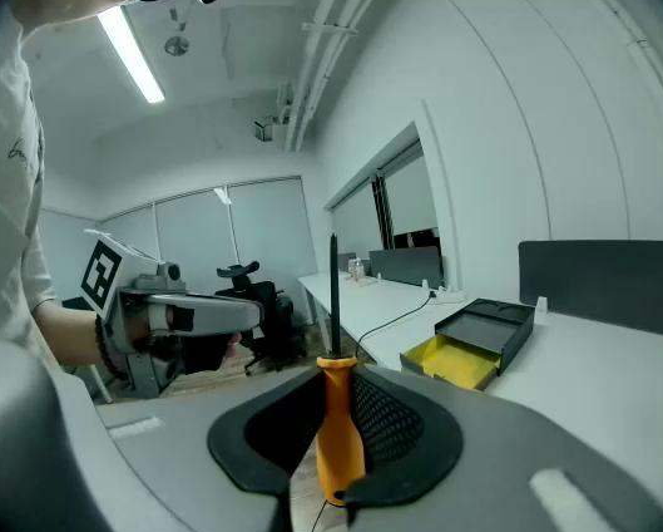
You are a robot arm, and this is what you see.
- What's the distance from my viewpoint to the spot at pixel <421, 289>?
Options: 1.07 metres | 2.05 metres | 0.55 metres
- 1.07 metres
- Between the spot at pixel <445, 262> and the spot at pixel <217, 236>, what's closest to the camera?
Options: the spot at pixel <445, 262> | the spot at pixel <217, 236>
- the spot at pixel <445, 262>
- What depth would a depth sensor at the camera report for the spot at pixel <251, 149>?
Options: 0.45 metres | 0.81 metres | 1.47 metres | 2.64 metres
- 2.64 metres
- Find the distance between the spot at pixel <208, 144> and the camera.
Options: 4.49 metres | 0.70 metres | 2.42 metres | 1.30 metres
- 2.42 metres
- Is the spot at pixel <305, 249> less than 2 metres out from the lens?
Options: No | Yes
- No
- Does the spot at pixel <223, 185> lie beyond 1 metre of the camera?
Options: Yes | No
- Yes
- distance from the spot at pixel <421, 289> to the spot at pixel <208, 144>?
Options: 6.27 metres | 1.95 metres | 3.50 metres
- 3.50 metres
